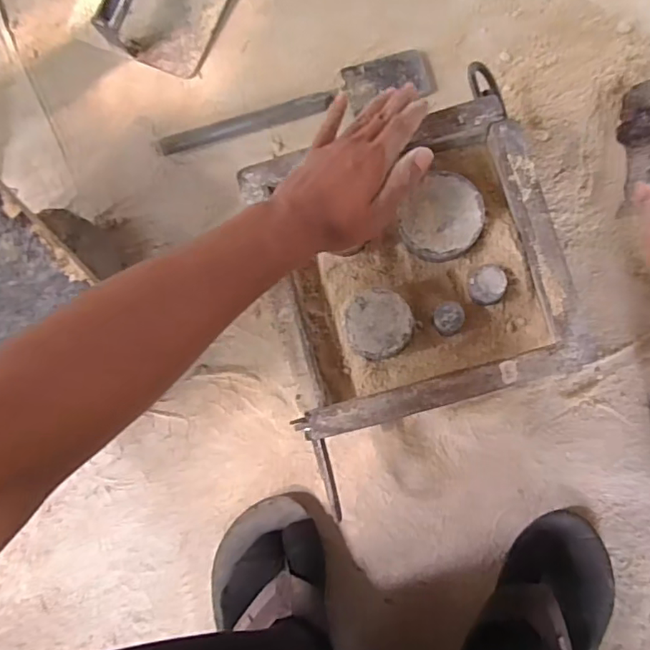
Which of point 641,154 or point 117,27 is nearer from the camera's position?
point 641,154

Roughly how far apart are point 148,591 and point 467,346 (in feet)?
1.34

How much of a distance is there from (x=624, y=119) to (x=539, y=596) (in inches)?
18.87

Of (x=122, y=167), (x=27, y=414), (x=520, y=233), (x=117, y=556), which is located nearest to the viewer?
(x=27, y=414)

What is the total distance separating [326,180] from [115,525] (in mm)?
420

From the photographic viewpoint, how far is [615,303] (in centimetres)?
53.4

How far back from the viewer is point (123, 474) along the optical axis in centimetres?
59.1

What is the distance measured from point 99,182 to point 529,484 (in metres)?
0.57

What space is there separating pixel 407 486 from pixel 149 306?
1.152 ft

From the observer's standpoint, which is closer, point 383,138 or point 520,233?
point 383,138

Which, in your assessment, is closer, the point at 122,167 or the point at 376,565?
the point at 376,565

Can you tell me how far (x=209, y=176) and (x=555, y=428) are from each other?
464 mm

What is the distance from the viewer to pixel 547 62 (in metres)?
0.56

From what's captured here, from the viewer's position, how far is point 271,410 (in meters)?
0.57

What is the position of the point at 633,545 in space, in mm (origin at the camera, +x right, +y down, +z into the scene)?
(308, 220, 502)

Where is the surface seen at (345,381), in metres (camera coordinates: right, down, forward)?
(0.020, 0.049, 0.473)

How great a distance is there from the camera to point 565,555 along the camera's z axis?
19.10 inches

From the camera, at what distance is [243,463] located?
57.3cm

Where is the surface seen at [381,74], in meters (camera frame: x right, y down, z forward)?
(0.064, -0.273, 0.590)

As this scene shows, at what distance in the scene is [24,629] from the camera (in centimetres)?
59.2

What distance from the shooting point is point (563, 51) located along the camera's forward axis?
55.3 cm

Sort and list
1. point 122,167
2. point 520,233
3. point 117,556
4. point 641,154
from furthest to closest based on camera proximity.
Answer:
point 122,167
point 117,556
point 641,154
point 520,233

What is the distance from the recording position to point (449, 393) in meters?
0.43
